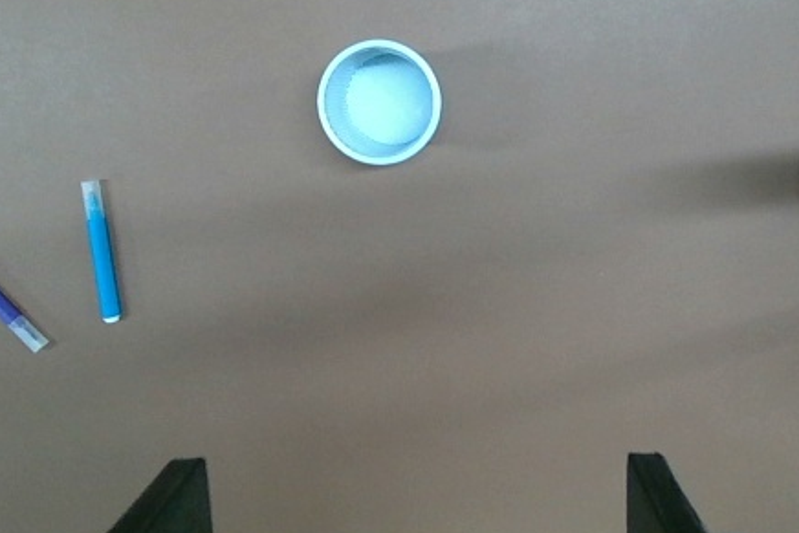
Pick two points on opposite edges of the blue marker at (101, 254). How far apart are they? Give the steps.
Physical size: about 13.2 cm
Opposite edges: (91, 179), (112, 323)
Size in the image = sqrt((112 - 91)^2 + (323 - 179)^2) = 146 px
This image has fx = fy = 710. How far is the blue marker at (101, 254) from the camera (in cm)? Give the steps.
Depth = focal length * physical size / size in the image = 710 * 13.2 / 146 = 64.2 cm
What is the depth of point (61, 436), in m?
0.68
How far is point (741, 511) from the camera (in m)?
0.67
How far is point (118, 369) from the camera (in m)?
0.67
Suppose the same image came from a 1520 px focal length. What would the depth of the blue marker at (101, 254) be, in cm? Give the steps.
Depth = focal length * physical size / size in the image = 1520 * 13.2 / 146 = 137.4 cm
